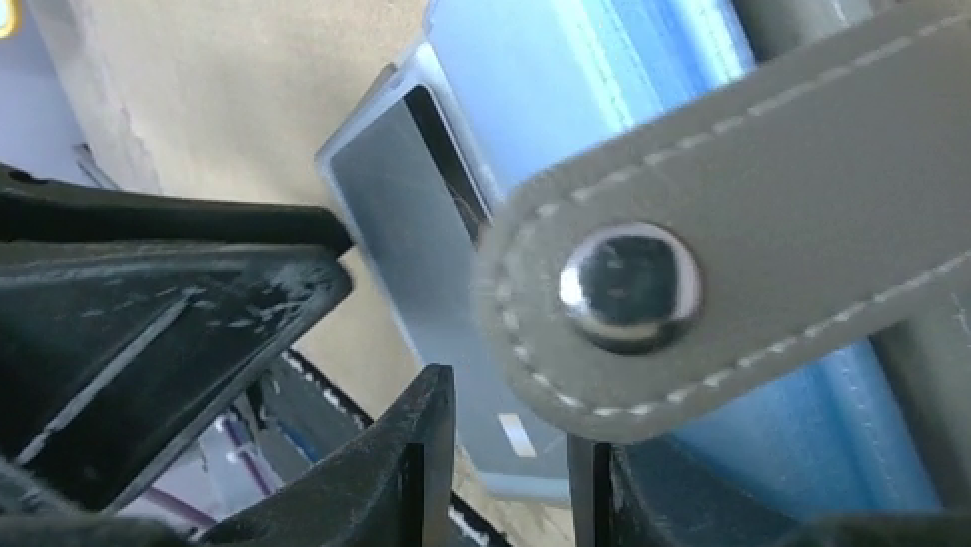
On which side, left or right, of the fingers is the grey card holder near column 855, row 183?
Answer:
right
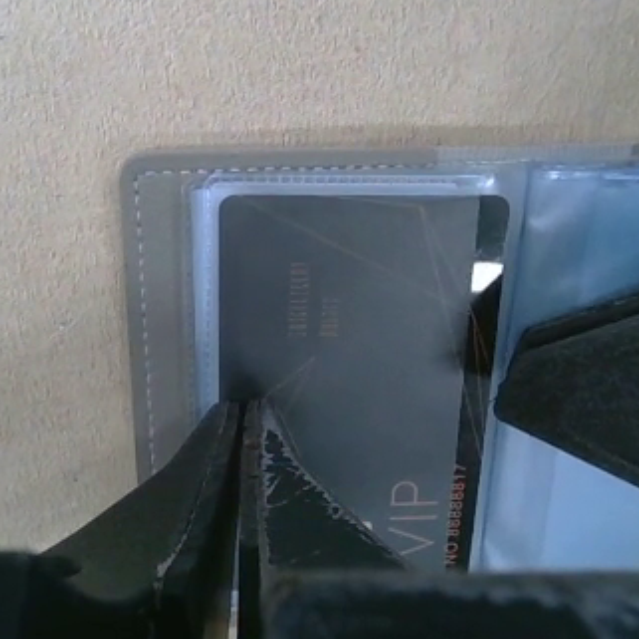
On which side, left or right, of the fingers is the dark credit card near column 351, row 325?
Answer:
right
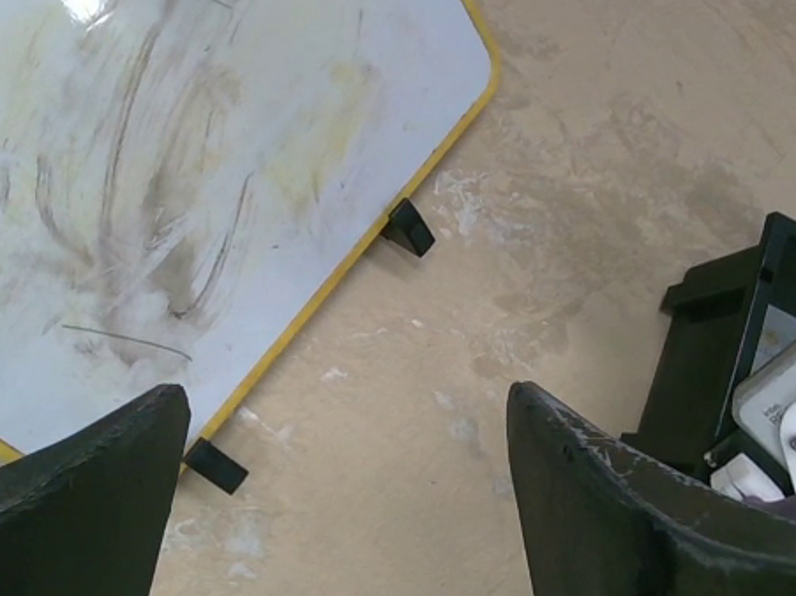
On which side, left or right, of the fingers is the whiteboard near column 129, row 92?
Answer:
left
